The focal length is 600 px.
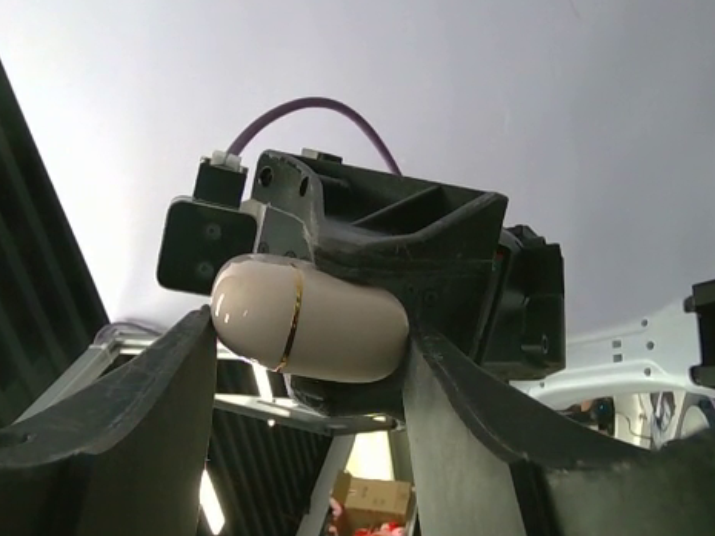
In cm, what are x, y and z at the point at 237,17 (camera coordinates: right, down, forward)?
(-13.3, -27.7, 65.1)

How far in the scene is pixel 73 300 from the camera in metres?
2.436

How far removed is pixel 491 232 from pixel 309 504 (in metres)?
4.596

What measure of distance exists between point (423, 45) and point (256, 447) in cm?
359.4

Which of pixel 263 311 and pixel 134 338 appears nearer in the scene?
pixel 263 311

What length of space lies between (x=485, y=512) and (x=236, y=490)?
12.784 ft

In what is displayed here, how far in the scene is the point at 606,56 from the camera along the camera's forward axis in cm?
60.2

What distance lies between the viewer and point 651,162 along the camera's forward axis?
647mm

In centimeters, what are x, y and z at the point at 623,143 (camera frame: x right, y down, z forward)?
(27.7, -13.1, 64.2)

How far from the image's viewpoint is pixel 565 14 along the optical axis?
58.9 centimetres

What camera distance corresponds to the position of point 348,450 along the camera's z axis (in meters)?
4.572

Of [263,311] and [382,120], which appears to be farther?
[382,120]

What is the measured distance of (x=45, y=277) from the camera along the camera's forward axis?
91.13 inches

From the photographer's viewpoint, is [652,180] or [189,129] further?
[189,129]

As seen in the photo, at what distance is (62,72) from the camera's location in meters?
0.729

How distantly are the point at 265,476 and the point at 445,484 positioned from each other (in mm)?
4143

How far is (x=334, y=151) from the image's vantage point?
2.338 feet

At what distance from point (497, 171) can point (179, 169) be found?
1.308ft

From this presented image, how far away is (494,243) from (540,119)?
1.665ft

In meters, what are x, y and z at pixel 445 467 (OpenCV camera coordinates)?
(0.014, 0.033, 0.100)

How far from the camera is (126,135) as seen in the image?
759mm

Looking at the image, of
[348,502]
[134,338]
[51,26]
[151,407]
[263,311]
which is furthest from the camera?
[348,502]

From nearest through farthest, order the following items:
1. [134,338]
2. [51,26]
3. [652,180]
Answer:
[652,180] → [51,26] → [134,338]
